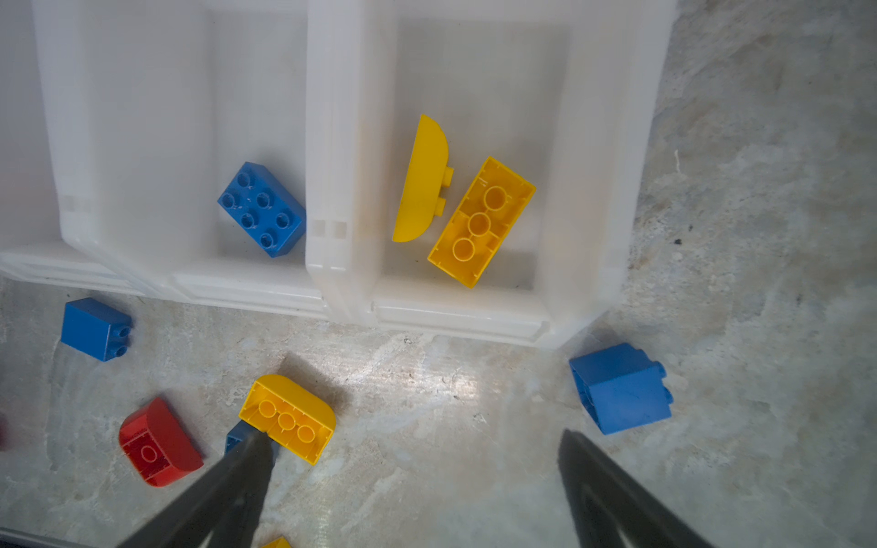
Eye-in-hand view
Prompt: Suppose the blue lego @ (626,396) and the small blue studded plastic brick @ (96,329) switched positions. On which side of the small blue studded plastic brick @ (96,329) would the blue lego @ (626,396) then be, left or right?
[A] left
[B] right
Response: A

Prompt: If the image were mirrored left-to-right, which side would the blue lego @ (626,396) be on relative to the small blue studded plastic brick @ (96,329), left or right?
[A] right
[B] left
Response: B

